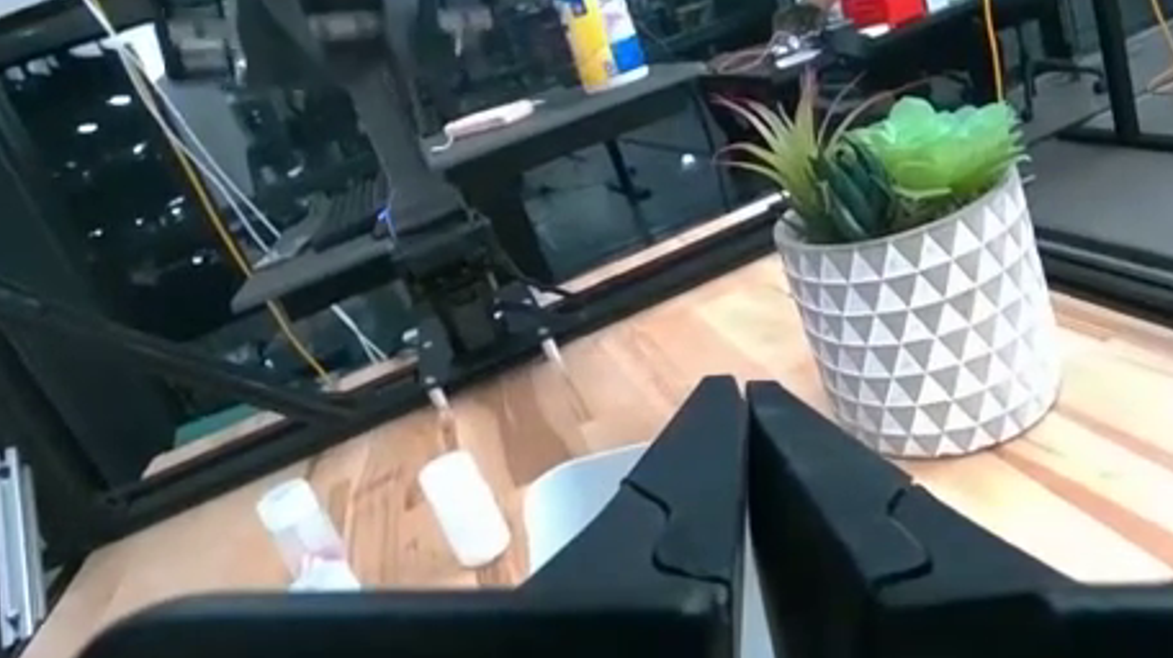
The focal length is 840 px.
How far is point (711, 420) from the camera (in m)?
0.090
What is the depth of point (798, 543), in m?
0.076
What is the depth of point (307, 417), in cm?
74.5
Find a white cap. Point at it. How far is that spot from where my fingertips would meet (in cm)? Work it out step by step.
Where the fingertips would meet: pixel (752, 411), depth ≈ 10.9 cm
White cap: pixel (456, 487), depth ≈ 47.8 cm
Forward = object depth - fingertip depth = 47.8 - 10.9 = 36.9 cm
Right of the fingertips ≈ -13.4 cm
Down from the fingertips ≈ 10.7 cm
Total distance = √(forward² + right² + down²) = √(36.9² + (-13.4)² + 10.7²) = 40.7 cm
